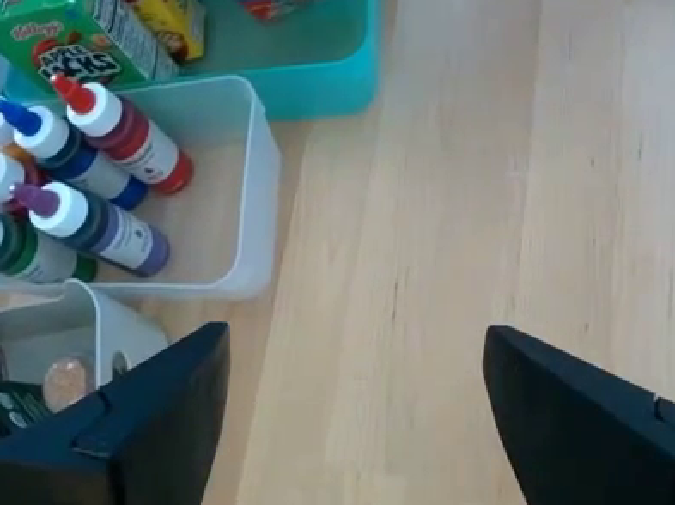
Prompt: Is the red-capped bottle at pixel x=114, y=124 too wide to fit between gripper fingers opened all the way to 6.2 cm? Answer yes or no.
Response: no

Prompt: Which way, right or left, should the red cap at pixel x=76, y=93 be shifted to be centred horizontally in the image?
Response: right

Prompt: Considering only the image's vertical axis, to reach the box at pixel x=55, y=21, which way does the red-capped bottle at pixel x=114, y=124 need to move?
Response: up

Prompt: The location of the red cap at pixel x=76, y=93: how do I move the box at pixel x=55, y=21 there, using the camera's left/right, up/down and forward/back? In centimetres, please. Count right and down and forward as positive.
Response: (2, 5, -2)

